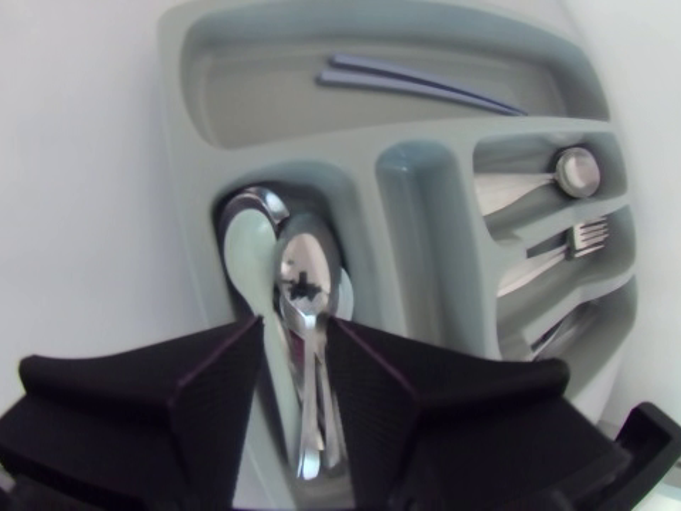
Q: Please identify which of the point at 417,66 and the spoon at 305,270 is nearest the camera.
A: the spoon at 305,270
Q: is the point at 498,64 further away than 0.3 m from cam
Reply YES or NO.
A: NO
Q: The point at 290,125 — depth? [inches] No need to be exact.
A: approx. 6 in
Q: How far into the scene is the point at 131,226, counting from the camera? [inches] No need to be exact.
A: approx. 5 in
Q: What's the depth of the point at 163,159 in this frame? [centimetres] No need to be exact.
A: approx. 13 cm
